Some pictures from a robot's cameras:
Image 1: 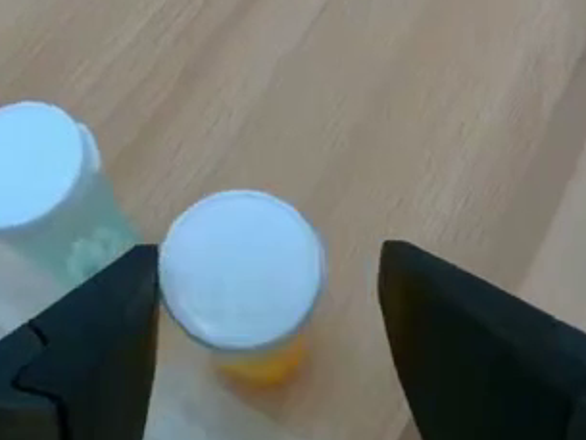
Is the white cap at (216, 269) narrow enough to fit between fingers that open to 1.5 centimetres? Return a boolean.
False
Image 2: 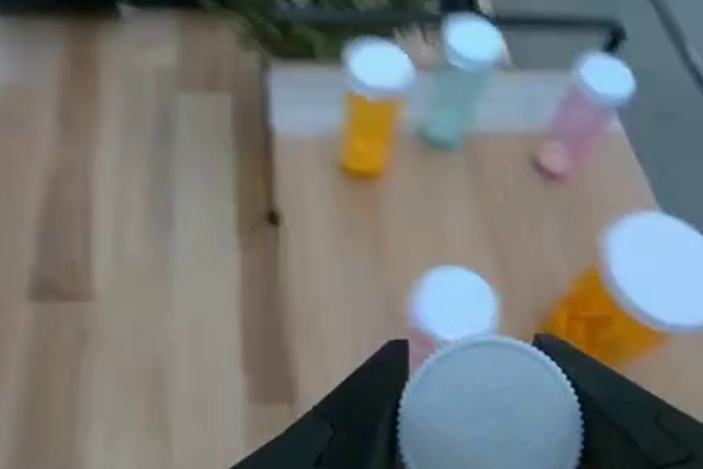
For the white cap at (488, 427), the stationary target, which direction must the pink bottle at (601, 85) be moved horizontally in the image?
Left.
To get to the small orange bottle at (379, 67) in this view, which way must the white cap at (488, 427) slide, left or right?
Left.
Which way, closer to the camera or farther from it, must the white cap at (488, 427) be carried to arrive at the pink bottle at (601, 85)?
Farther.
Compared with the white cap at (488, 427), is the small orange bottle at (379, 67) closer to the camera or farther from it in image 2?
Farther.
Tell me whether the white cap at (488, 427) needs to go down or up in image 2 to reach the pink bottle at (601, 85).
Up.
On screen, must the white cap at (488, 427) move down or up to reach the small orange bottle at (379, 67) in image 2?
Up.
